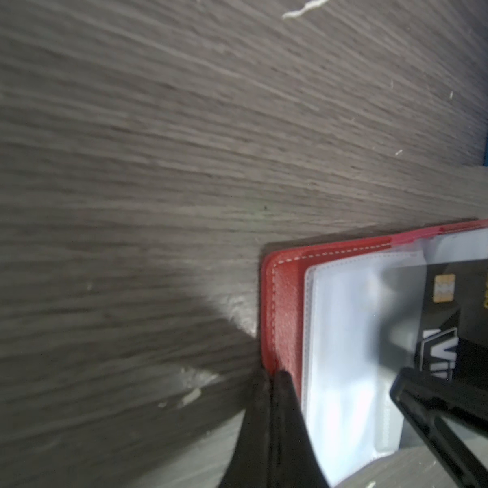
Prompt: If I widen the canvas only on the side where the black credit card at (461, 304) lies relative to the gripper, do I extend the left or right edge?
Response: right

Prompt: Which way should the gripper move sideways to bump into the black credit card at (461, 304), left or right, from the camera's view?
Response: right

